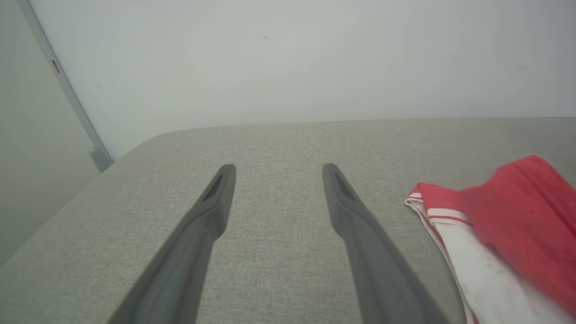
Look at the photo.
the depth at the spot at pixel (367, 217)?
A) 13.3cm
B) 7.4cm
B)
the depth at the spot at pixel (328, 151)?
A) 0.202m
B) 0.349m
B)
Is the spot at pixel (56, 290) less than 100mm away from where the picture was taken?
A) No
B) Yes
A)
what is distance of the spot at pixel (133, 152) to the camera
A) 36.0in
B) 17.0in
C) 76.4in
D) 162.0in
B)
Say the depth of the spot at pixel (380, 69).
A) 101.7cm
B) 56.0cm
B)
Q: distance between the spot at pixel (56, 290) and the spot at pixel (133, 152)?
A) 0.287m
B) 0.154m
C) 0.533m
A)
